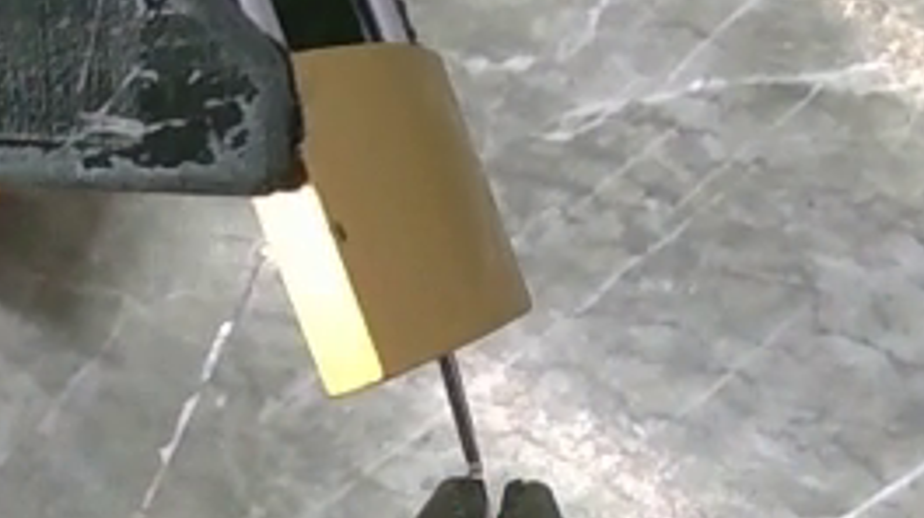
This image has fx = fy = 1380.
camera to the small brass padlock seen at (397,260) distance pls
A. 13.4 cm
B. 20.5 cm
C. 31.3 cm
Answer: A
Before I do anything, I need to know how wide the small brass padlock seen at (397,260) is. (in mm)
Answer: 24 mm
